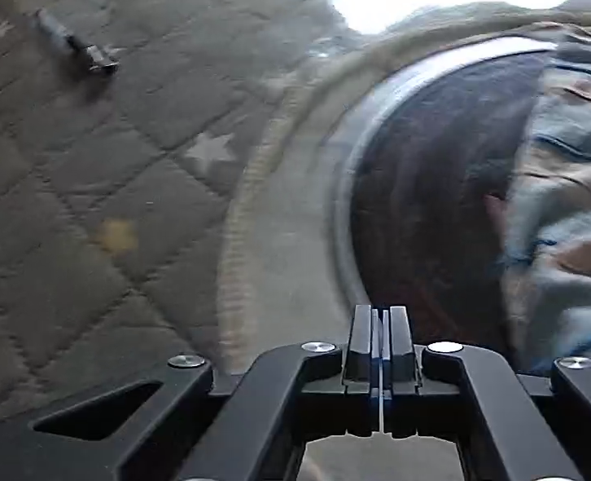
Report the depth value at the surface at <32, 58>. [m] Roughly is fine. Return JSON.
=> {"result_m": 0.38}
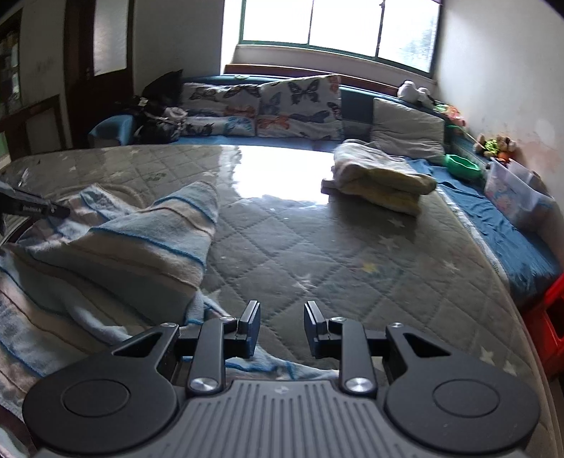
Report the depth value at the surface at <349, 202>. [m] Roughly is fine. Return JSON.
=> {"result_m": 0.38}
